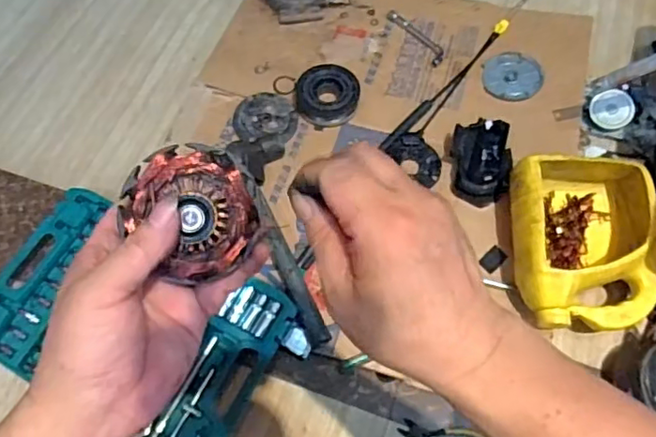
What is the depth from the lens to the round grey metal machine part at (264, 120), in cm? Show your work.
Edge pixels: (231, 117), (298, 117)
Actual span across the view ~ 11.0 cm
Apparent span = 298 - 231 = 67 px
Focal length ~ 580 px
Distance from the camera = focal length * actual span / apparent span = 580 * 11.0 / 67 = 95.2 cm
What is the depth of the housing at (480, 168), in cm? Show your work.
Edge pixels: (481, 118), (482, 207)
Actual span across the view ~ 13.3 cm
Apparent span = sqrt((482 - 481)**2 + (207 - 118)**2) = 89 px
Distance from the camera = focal length * actual span / apparent span = 580 * 13.3 / 89 = 86.7 cm
